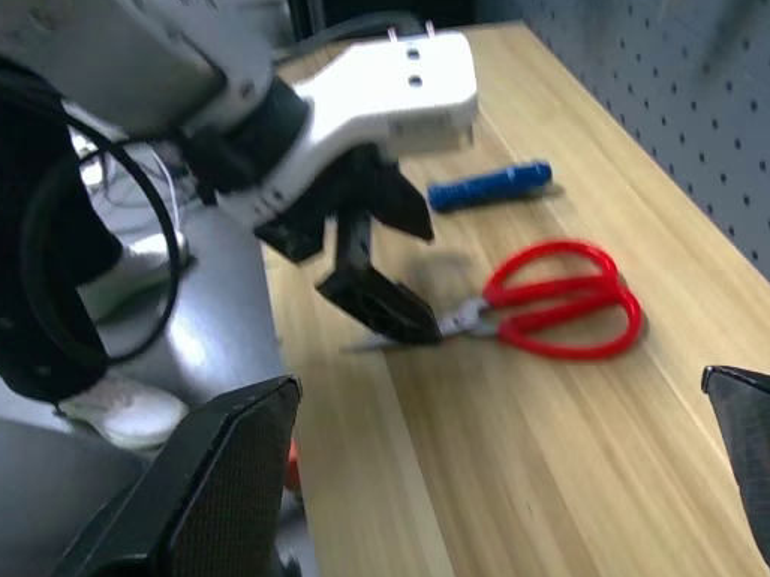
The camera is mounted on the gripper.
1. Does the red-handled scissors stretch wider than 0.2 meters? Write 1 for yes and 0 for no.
0
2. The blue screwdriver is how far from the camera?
0.396 meters
